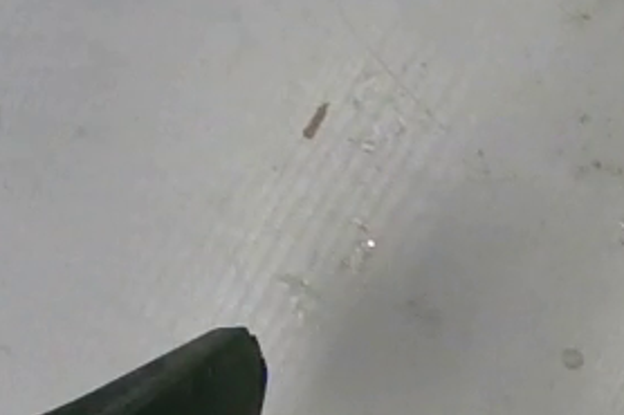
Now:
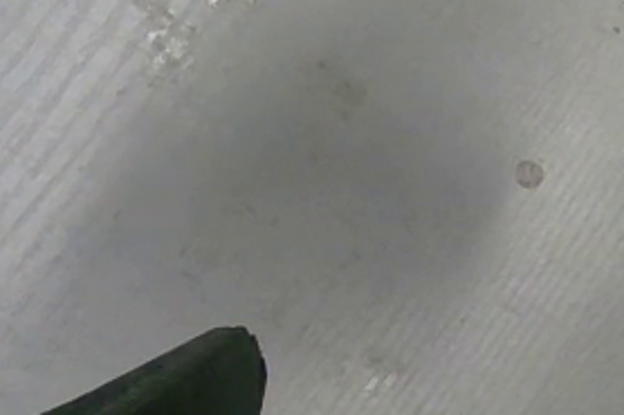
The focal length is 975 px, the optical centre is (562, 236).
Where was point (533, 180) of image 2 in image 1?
[576, 363]
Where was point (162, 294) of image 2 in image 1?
out of view
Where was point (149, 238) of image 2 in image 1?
out of view
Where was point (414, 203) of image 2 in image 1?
[489, 391]
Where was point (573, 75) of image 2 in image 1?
[594, 280]
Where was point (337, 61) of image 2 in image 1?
[421, 298]
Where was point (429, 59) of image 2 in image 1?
[486, 286]
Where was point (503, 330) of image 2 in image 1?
out of view
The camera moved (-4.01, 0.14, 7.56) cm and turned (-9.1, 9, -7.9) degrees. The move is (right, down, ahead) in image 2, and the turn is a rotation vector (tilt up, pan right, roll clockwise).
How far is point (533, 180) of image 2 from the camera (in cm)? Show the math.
Match in image 1: (576, 363)
Lens distortion: small
With the camera's turn undone = (576, 363) rotated by (9.1, -9, 7.9) degrees = (416, 198)
Shift in x = 416 - 533 = -117 px
Pixels from centre = 416 - 562 = -146 px
Depth = (focal length * move right - pixels from centre * move ahead) / shift = (975 * (-4.01) - (-146) * 7.56) / (-117) = (-3909.75 - (-1103.76)) / (-117) = -2805.99 / (-117) = 24.0 cm
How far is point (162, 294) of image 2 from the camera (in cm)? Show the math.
Match in image 1: out of view, so can't triangulate
Depth ≈ 21.8 cm
